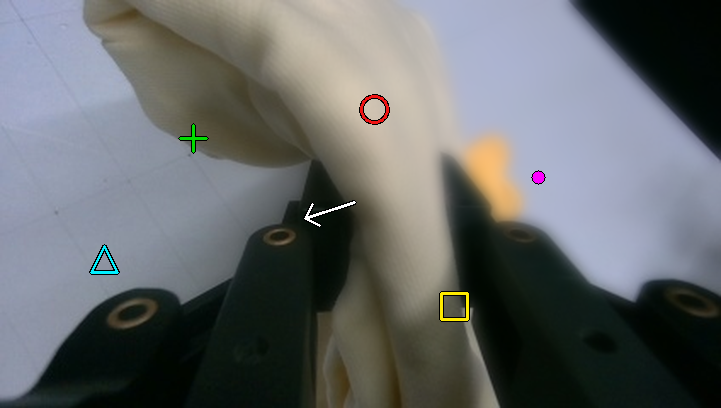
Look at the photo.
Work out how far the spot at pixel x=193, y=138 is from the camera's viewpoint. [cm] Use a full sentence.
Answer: From the viewpoint of this photo, the spot at pixel x=193, y=138 is 10.6 cm away.
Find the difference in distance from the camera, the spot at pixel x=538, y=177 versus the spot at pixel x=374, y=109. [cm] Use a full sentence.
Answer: Subtracting the depth of the spot at pixel x=374, y=109 from that of the spot at pixel x=538, y=177 gives 18.9 cm.
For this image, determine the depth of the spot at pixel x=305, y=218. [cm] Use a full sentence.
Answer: From where the picture was taken, the spot at pixel x=305, y=218 is about 8.4 cm away.
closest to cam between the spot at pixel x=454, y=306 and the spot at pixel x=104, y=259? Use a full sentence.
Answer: Between the spot at pixel x=454, y=306 and the spot at pixel x=104, y=259, the lens is nearest to the spot at pixel x=454, y=306.
